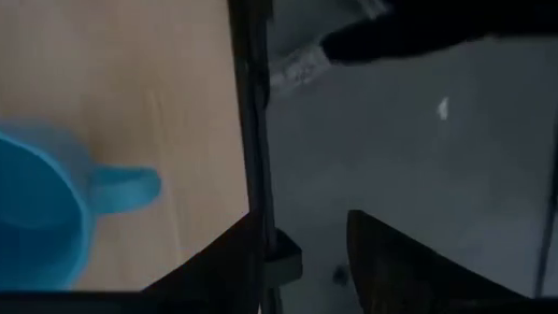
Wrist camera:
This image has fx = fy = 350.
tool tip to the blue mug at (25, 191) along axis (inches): 4.2
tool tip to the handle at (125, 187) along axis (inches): 2.2
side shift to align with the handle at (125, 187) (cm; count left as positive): 8.4
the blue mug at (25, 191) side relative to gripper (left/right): left
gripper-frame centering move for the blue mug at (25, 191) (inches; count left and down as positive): 6.8, 1.3
